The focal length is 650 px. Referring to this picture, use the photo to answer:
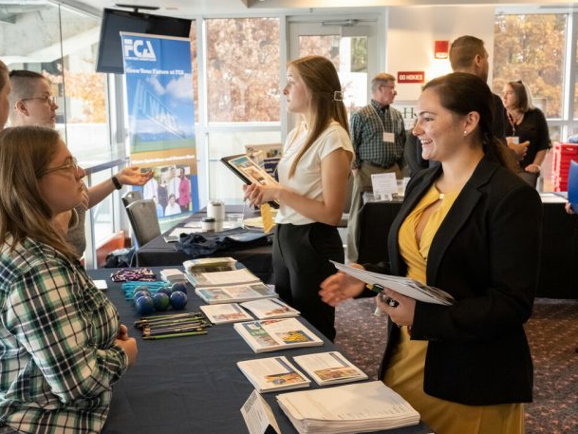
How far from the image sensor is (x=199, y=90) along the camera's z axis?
7.62 m

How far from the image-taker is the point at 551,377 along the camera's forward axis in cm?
363

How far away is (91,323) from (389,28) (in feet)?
20.8

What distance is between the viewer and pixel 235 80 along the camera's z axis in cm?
761

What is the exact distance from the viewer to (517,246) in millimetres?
1515

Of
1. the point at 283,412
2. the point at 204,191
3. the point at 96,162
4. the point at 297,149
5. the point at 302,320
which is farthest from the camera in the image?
the point at 204,191

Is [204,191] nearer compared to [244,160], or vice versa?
[244,160]

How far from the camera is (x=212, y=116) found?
7.70 m

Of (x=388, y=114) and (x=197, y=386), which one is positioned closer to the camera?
(x=197, y=386)

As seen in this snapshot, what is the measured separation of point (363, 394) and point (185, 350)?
596mm

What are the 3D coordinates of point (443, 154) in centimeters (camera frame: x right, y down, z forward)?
(40, -16, 170)

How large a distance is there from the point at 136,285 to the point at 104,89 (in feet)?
16.5

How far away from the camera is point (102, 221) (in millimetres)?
7092

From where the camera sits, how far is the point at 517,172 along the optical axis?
5.59ft

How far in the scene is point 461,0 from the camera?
22.8ft

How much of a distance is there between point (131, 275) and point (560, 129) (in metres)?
6.46

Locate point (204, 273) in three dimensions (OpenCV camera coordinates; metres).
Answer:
(-0.36, 0.24, 2.77)

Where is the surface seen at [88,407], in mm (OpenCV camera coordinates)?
(-419, 399, 1358)

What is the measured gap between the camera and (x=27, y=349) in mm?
1228

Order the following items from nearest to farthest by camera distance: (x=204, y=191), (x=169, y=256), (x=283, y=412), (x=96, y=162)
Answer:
(x=283, y=412) → (x=169, y=256) → (x=96, y=162) → (x=204, y=191)

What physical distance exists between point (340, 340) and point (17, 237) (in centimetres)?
323

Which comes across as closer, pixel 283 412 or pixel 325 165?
pixel 283 412

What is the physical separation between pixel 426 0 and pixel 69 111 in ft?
12.6
